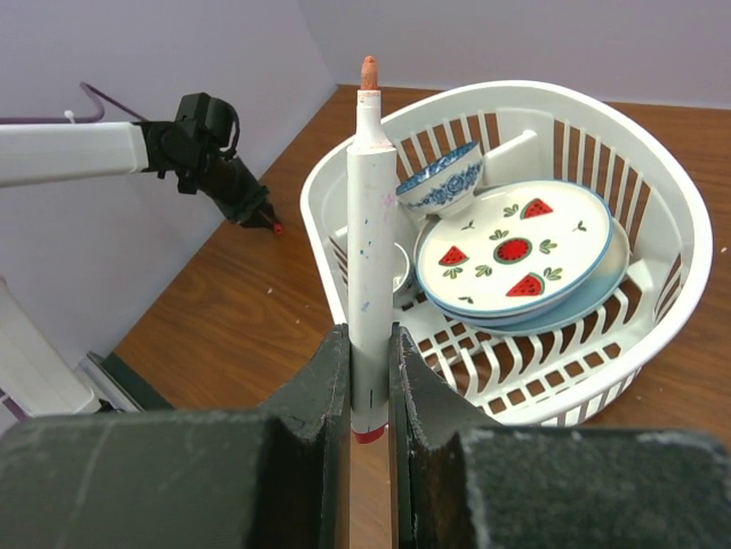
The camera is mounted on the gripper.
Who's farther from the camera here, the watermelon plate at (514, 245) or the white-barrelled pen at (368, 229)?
the watermelon plate
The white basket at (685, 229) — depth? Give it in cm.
35.3 centimeters
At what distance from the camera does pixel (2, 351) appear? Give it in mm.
415 millimeters
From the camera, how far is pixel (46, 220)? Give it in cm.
66.5 centimeters
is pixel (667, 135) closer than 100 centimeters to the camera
yes
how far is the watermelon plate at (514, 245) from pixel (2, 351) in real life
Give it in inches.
20.2 inches
